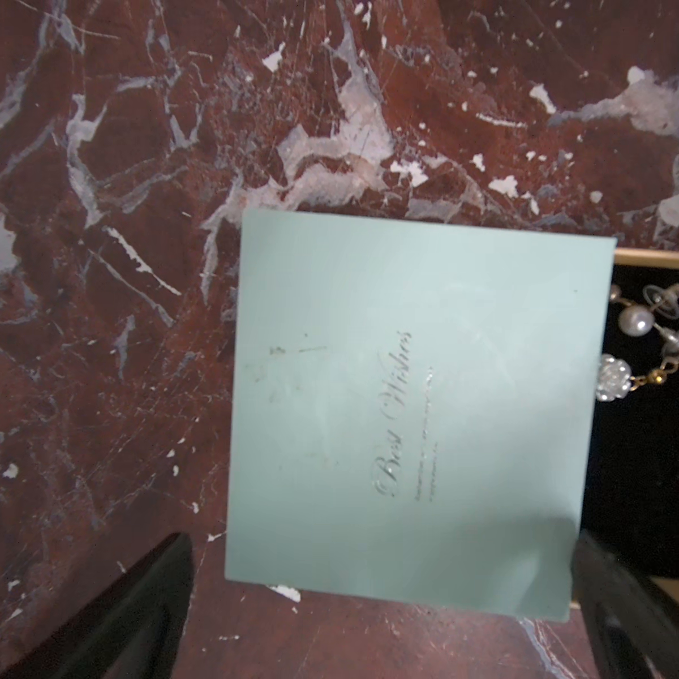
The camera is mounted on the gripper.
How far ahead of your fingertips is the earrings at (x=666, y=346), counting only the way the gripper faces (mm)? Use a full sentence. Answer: The forward offset of the earrings at (x=666, y=346) from the gripper's fingertips along the gripper's axis is 43 mm.
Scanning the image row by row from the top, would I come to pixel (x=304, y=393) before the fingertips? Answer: Yes.
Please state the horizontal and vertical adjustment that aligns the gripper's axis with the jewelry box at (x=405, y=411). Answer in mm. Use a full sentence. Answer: The alignment correction needed for the jewelry box at (x=405, y=411) in the gripper frame is 6 mm right and 29 mm up.
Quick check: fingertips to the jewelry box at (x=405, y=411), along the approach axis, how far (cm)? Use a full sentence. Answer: The remaining forward travel before the fingers are even with the jewelry box at (x=405, y=411) is 1.6 cm.
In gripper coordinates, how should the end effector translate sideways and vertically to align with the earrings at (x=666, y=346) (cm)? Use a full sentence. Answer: The sideways and vertical offset from the gripper's axis to the earrings at (x=666, y=346) is 8.9 cm right and 3.2 cm up.
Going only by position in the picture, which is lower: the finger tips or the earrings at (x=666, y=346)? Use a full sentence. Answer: The finger tips are lower in the picture.
